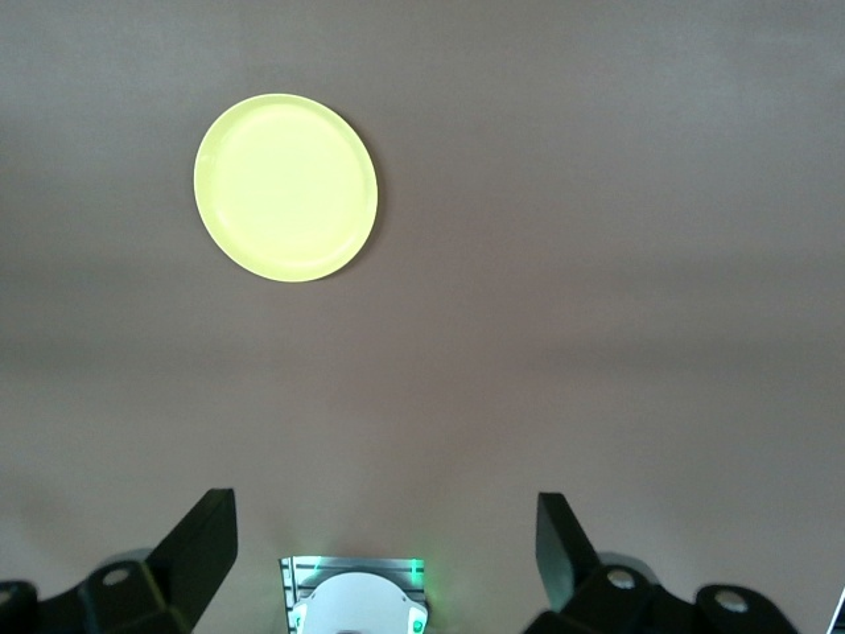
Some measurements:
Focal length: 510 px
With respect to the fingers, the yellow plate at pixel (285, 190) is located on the left.
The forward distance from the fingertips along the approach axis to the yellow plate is 0.385 meters.
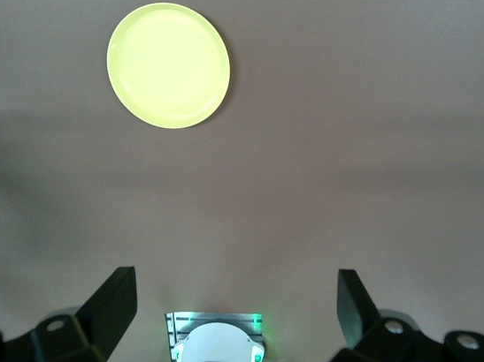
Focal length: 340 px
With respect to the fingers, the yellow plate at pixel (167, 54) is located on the left.
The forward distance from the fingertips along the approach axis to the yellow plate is 0.381 meters.
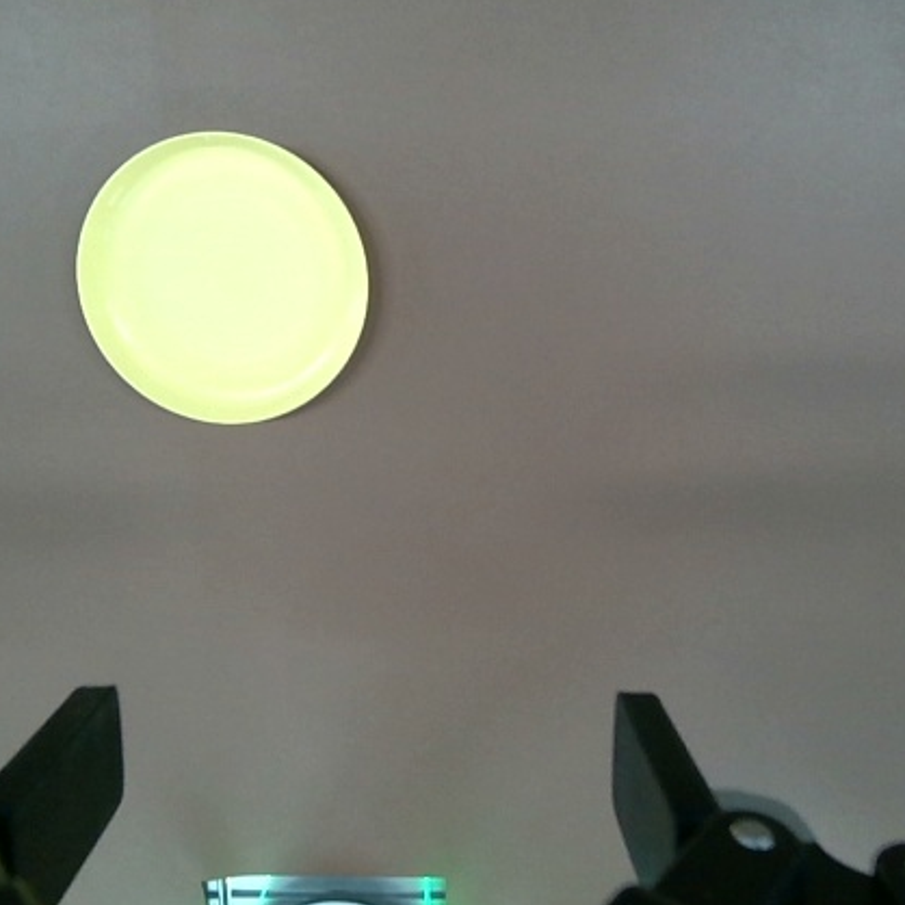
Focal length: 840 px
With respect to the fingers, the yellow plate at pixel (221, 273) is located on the left.
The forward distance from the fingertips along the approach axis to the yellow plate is 0.398 meters.
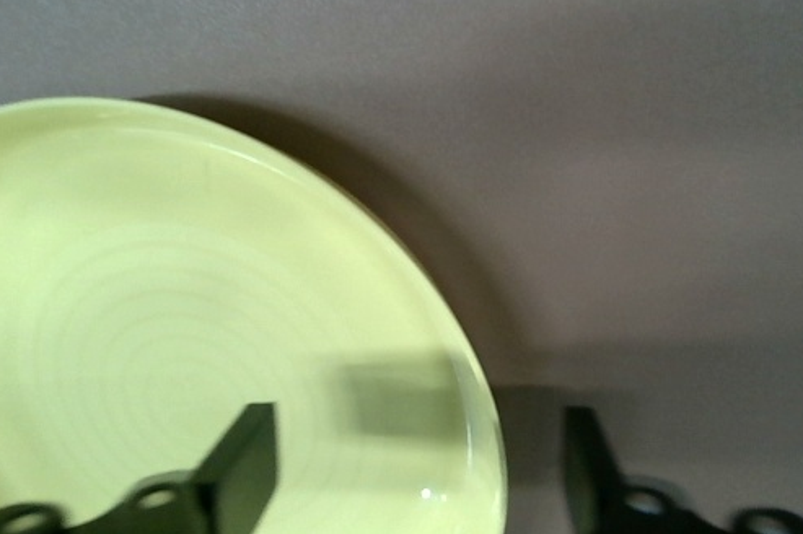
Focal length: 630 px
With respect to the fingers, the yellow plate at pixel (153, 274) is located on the left.
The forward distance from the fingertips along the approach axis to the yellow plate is 0.006 meters.
